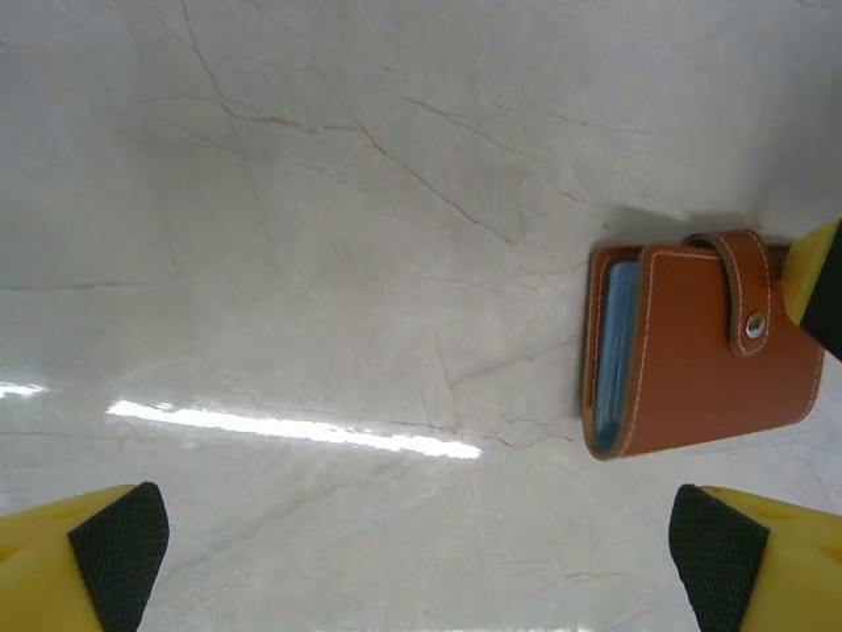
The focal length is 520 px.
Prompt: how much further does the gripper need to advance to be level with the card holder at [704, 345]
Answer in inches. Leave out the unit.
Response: 3

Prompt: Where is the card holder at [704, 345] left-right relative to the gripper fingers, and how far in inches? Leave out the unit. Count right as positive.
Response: +4

